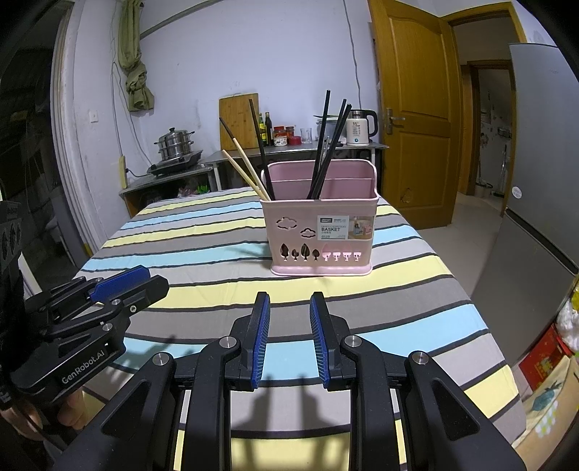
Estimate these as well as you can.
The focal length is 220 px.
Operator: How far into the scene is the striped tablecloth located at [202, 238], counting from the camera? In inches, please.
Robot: 17.0 in, roughly.
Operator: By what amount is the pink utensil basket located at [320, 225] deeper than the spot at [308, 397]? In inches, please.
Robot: 4.3 in behind.
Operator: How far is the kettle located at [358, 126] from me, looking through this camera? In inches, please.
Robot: It's roughly 46.5 in from the lens.
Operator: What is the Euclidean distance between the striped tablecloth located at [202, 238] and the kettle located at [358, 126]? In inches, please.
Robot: They're about 47.0 in apart.
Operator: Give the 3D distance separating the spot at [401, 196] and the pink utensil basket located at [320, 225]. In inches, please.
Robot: Around 61.3 in, point to point.
